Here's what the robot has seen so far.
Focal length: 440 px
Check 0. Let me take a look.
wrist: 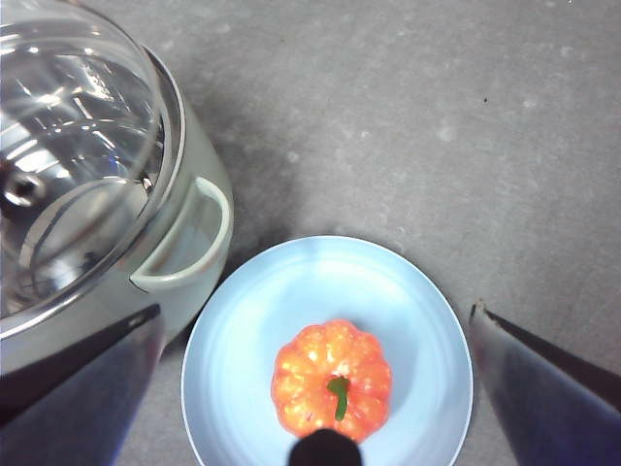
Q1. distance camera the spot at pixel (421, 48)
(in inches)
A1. It's 18.2 inches away.

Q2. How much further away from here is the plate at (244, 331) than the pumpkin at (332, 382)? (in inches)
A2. Around 2.9 inches deeper.

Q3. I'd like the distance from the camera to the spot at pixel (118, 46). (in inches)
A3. Somewhere near 11.7 inches.

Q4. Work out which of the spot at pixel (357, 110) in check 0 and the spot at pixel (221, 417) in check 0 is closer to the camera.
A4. That's the spot at pixel (221, 417) in check 0.

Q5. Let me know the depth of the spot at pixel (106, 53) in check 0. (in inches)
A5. Somewhere near 12.1 inches.

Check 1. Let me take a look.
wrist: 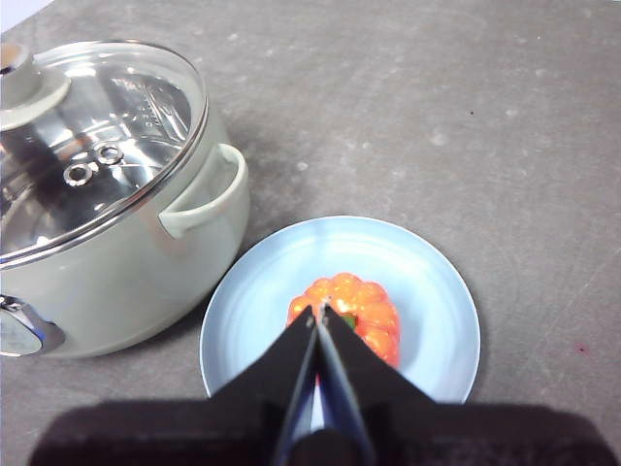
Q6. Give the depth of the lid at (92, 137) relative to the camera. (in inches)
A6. It's roughly 16.1 inches from the lens.

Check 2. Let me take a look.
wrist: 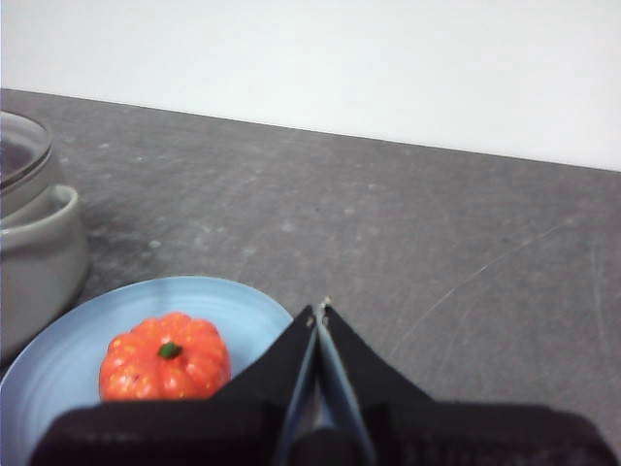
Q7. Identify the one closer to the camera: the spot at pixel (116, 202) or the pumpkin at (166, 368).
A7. The pumpkin at (166, 368) is closer.

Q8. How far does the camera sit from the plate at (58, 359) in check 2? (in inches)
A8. Roughly 12.7 inches from the viewpoint.

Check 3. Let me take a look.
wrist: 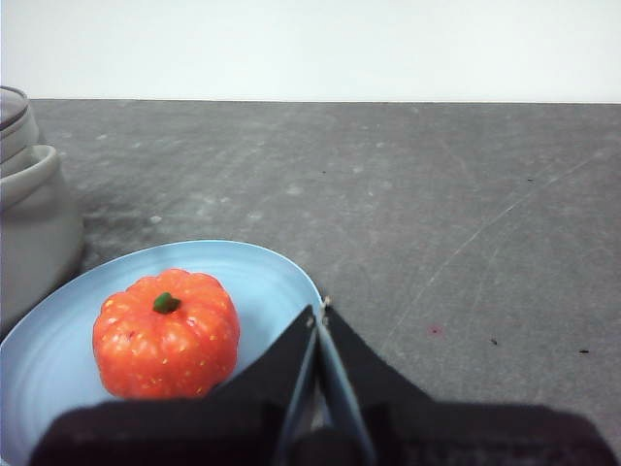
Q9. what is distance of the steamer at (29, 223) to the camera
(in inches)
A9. Roughly 11.3 inches from the viewpoint.

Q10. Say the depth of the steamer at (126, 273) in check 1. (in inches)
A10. It's roughly 10.9 inches from the lens.

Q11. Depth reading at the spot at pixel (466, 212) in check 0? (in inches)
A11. The spot at pixel (466, 212) in check 0 sits about 14.8 inches away.

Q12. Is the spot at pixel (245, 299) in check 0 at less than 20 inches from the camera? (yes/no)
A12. Yes

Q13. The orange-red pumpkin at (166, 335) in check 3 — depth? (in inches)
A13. The depth is 9.0 inches.

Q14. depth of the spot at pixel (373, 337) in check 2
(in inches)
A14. Roughly 14.5 inches.

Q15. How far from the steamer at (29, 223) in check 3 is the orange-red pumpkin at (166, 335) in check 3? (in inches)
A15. Just about 5.4 inches.

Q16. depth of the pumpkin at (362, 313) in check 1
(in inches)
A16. Maybe 11.2 inches.

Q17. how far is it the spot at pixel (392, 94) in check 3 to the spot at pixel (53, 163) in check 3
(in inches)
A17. It's about 22.6 inches.

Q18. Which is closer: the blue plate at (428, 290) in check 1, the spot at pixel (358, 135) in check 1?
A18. The closer one is the blue plate at (428, 290) in check 1.

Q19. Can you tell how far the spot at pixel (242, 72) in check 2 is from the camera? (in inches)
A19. Looks like 30.7 inches.

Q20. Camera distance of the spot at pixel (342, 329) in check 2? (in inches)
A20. That's 4.3 inches.

